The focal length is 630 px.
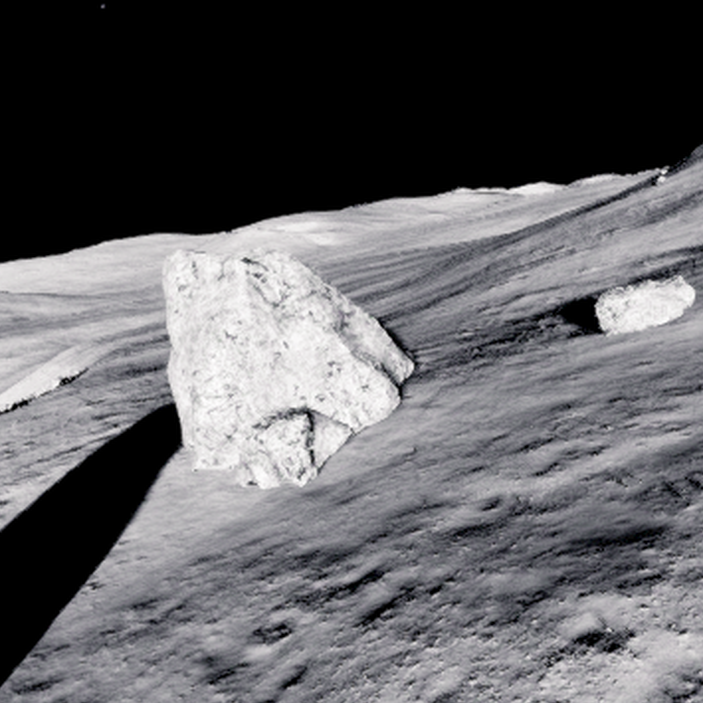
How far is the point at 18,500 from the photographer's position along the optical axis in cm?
2457

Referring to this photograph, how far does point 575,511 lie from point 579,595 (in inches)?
87.1

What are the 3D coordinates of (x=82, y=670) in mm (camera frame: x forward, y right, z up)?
(10997, -4488, -5363)

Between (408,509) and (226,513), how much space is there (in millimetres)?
5845

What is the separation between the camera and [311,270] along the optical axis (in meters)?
18.3

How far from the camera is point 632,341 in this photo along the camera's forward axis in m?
16.5

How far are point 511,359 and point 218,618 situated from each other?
11.5 meters

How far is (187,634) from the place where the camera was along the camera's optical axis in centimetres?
1061

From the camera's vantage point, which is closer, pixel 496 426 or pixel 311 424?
pixel 496 426

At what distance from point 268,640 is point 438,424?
7.32 m

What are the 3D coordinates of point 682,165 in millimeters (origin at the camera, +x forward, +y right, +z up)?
(67315, 36457, 20419)

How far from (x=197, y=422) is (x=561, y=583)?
415 inches

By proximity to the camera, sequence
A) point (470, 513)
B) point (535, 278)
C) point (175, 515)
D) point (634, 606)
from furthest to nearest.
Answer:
point (535, 278) > point (175, 515) > point (470, 513) > point (634, 606)

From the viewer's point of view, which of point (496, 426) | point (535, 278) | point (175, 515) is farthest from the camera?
point (535, 278)

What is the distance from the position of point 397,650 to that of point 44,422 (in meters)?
36.1

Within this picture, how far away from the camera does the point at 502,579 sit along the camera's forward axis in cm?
815

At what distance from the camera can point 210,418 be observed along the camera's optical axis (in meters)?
15.8

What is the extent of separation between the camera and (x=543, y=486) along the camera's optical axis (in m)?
10.5

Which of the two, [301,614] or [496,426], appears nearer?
[301,614]

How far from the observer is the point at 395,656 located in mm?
7725

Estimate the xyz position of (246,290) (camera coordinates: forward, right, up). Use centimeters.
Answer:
(1666, -268, 158)

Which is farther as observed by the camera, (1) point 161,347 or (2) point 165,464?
(1) point 161,347

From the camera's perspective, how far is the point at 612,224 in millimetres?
40228
